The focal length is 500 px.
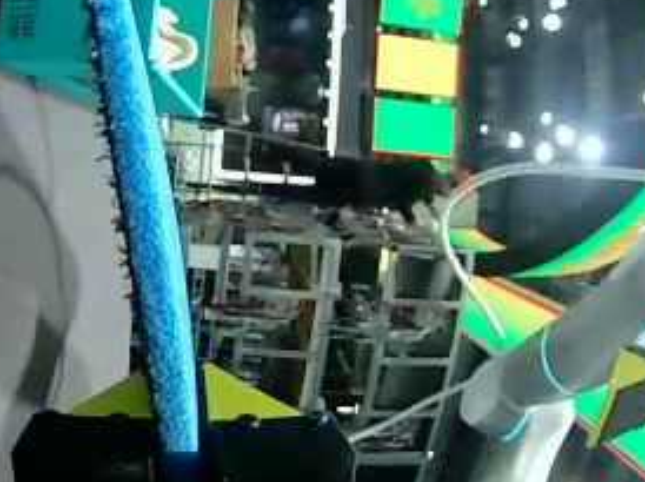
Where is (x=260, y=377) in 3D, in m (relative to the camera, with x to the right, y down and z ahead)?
(-0.302, 0.713, 2.522)

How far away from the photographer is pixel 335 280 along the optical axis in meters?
2.544

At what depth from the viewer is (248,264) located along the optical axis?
247.8 cm

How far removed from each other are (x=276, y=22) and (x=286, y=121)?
49.45 inches

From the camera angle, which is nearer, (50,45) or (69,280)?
(50,45)

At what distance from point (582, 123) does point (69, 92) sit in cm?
580.0

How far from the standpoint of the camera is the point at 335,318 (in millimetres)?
2590

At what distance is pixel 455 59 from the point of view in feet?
21.165

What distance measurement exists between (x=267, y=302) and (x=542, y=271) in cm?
405.8

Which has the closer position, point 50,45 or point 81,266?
point 50,45

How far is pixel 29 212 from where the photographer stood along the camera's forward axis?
44.3 centimetres

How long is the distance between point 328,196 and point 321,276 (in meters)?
1.062

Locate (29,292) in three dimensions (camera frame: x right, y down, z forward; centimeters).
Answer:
(-30.3, 6.2, 45.8)

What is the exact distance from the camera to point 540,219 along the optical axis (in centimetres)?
569.8

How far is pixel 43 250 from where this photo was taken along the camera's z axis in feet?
1.609

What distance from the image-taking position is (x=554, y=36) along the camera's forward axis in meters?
5.351

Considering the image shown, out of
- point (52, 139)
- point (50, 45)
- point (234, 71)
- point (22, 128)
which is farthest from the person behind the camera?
point (234, 71)

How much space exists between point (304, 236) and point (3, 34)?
2.237m

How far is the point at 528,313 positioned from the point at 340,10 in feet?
13.998

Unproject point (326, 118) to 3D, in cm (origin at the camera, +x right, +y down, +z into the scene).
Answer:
(6.8, -151.6, 612.1)

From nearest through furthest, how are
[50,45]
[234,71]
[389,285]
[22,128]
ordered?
[50,45], [22,128], [389,285], [234,71]

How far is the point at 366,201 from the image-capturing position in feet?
11.266

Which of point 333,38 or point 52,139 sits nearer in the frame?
point 52,139
